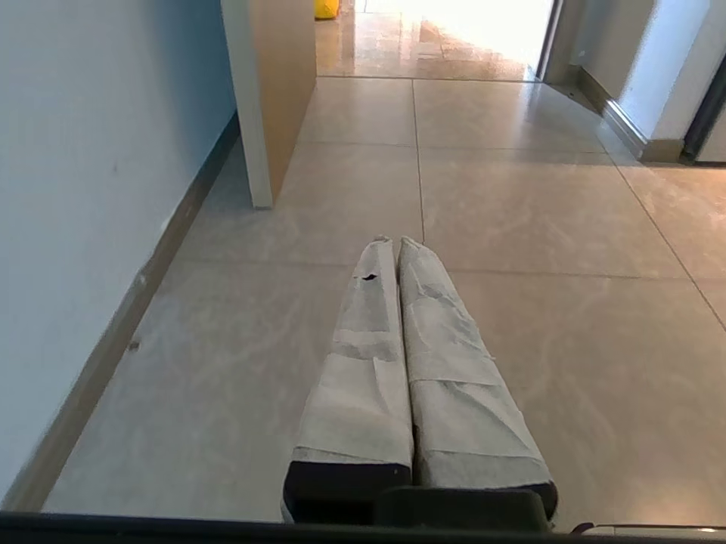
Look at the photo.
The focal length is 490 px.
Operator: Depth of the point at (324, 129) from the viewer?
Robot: 1711 mm.
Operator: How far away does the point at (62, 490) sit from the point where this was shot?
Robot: 738 mm.
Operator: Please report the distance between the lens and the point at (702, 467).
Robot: 802 mm.
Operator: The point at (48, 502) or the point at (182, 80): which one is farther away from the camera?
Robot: The point at (182, 80).
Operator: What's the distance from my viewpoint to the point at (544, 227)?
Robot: 1296 mm.
